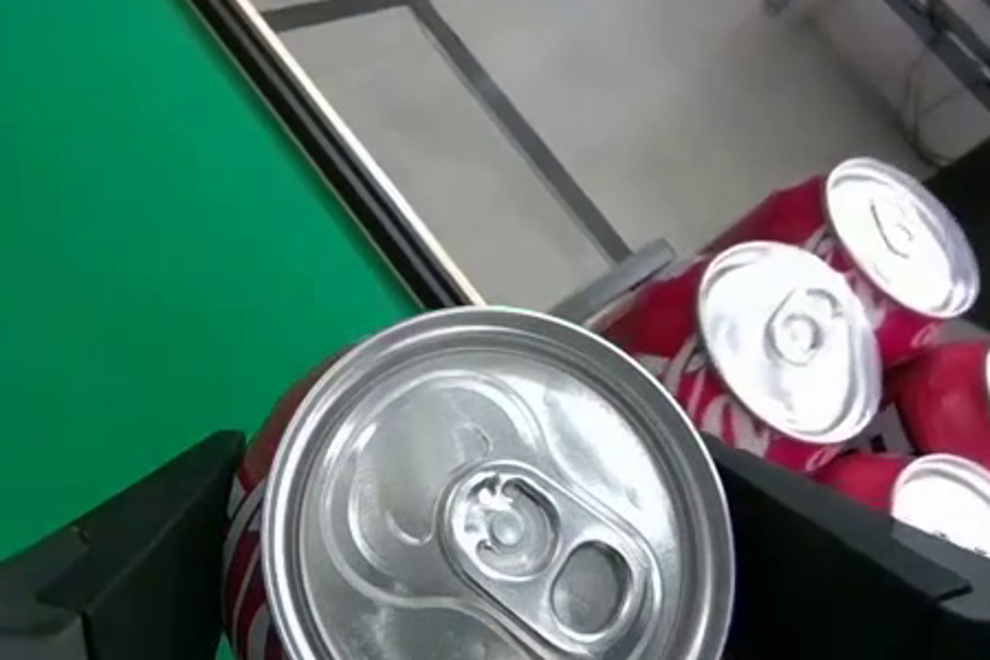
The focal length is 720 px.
Lateral shift needed to align the end effector with the red cola can at column 859, row 216?
a: 5 inches to the right
b: 5 inches to the left
Answer: a
Using the camera on the wrist, should the hand be nudged up or down to point right at the red cola can at column 859, row 216?
a: down
b: up
Answer: b
How much distance separates the camera from the silver lid at column 502, row 548?
a: 2 inches
b: 3 inches
Answer: b
